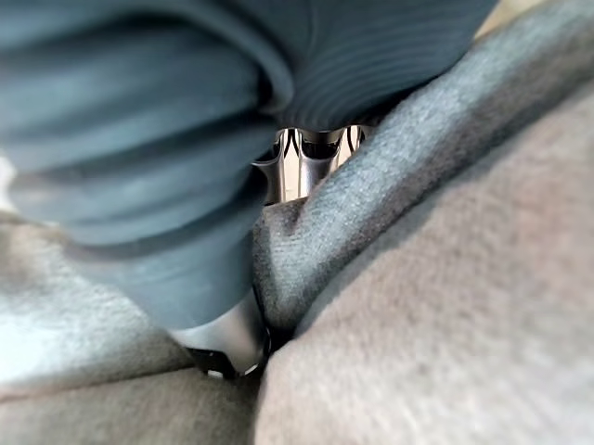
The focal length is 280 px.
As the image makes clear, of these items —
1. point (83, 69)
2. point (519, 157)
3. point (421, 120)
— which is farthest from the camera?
point (421, 120)

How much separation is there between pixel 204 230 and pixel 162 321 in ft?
0.10

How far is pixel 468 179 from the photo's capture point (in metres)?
0.07

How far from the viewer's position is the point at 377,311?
0.214 ft

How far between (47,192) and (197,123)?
2.4 centimetres

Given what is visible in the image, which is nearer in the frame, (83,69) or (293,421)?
(83,69)

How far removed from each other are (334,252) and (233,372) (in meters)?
0.05

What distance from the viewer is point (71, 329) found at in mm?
69

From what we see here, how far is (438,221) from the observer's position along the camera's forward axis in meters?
0.06

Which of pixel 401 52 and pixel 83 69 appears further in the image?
pixel 401 52

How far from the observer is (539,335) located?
42mm

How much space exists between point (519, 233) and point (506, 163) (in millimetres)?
17

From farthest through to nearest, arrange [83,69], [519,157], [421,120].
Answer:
[421,120] > [519,157] > [83,69]

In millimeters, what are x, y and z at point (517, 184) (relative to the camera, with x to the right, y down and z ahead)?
(42, -9, 52)

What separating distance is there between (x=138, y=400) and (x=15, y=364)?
34 millimetres

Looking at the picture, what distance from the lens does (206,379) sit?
8.6 cm

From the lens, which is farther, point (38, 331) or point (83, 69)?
point (38, 331)

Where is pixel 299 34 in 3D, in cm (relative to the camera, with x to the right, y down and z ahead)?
(0.1, -3.1, 4.3)

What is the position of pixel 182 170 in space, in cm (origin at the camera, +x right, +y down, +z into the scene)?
(-2.0, -1.2, 5.1)

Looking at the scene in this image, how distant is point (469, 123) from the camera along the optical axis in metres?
0.07

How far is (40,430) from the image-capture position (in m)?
0.07

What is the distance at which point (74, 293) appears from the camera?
6.8cm
